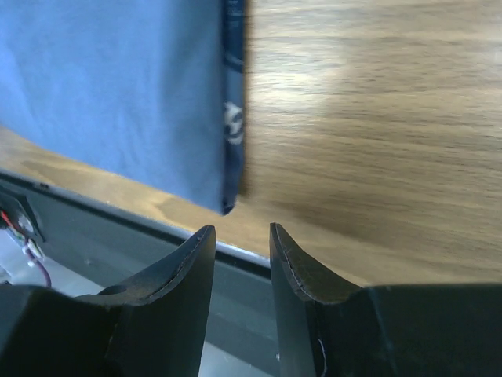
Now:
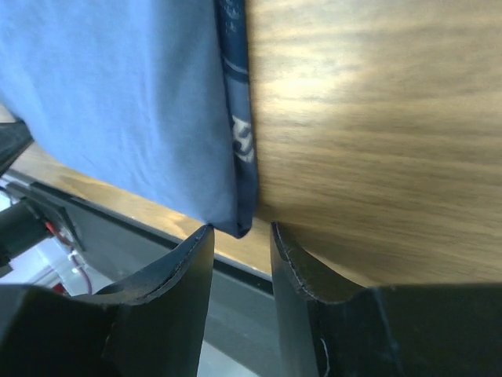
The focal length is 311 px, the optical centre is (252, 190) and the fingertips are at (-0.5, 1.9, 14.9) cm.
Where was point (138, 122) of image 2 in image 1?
[137, 104]
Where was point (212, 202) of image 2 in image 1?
[202, 180]
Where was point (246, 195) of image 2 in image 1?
[232, 176]
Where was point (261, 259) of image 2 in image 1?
[241, 237]
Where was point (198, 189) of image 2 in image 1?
[191, 167]
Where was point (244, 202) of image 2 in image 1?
[230, 181]
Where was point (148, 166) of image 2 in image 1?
[143, 145]
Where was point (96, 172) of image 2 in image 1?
[80, 153]
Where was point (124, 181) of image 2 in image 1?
[111, 161]
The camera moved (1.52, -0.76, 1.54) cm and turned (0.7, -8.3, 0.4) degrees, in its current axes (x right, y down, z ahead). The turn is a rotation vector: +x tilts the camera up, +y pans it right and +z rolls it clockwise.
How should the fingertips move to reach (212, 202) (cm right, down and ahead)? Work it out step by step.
In image 1: (202, 180)
Lens distortion: small
With the camera's turn undone = (202, 180) rotated by (-0.7, 8.3, -0.4) degrees = (247, 184)
Parallax in x = 247 - 212 = 35 px
Pixels from centre = 247 - 252 = -5 px
Depth = (focal length × move right - pixels from centre × move ahead) / parallax = (311 × 1.52 - (-5) × 1.54) / 35 = (472.72 - (-7.7)) / 35 = 480.42 / 35 = 13.7 cm
Right of the camera = (x - centre x) × depth / focal length = (212 - 252) × 13.7 / 311 = -1.8 cm
Down from the camera = (y - centre y) × depth / focal length = (202 - 190) × 13.7 / 311 = 0.5 cm
From the fingertips = (right, down, depth) - fingertips = (-1.8, 0.5, 13.7) - (-0.5, 1.9, 14.9) = (-1.3, -1.4, -1.2) cm
Between the fingers? no
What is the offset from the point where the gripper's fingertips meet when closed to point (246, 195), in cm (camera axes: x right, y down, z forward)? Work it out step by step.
In image 1: (232, 176)
Lens distortion: small
With the camera's turn undone = (232, 176) rotated by (-0.7, 8.3, -0.4) degrees = (277, 180)
Parallax in x = 277 - 246 = 31 px
Pixels from centre = 277 - 252 = 25 px
Depth = (focal length × move right - pixels from centre × move ahead) / parallax = (311 × 1.52 - 25 × 1.54) / 31 = (472.72 - 38.5) / 31 = 434.22 / 31 = 14.0 cm
Right of the camera = (x - centre x) × depth / focal length = (246 - 252) × 14.0 / 311 = -0.3 cm
Down from the camera = (y - centre y) × depth / focal length = (195 - 190) × 14.0 / 311 = 0.2 cm
From the fingertips = (right, down, depth) - fingertips = (-0.3, 0.2, 14.0) - (-0.5, 1.9, 14.9) = (0.2, -1.7, -0.9) cm
Between the fingers? maybe
